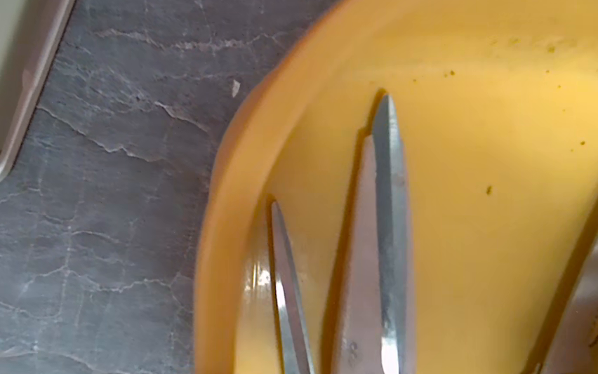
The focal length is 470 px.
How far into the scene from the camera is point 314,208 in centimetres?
13.9

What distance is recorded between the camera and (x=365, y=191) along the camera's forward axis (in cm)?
14.1

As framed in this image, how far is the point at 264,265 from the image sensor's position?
0.452 ft

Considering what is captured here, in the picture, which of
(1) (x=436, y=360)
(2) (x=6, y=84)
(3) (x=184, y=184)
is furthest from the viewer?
(3) (x=184, y=184)

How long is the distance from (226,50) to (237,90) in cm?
1.6

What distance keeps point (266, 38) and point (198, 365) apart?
0.148 m

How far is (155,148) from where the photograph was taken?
7.10 inches

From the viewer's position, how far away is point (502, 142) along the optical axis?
153mm

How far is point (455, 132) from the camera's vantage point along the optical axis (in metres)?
0.148

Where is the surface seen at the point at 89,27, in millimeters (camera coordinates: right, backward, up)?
(-83, -177, 59)

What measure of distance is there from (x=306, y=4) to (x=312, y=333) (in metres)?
0.124

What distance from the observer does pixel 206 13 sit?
0.622ft

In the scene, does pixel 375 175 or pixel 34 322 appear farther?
pixel 34 322

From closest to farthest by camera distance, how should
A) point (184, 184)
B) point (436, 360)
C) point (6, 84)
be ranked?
point (6, 84), point (436, 360), point (184, 184)

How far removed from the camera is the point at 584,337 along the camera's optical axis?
0.568ft

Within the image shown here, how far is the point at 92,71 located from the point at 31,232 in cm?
6.3

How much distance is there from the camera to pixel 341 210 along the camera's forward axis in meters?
0.142

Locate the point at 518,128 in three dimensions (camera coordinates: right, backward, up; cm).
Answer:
(6.2, -15.4, 1.6)

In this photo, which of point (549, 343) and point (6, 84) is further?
point (549, 343)

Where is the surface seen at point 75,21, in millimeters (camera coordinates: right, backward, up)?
(-88, -176, 61)

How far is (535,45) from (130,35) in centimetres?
13.7

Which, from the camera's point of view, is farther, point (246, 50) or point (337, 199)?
point (246, 50)
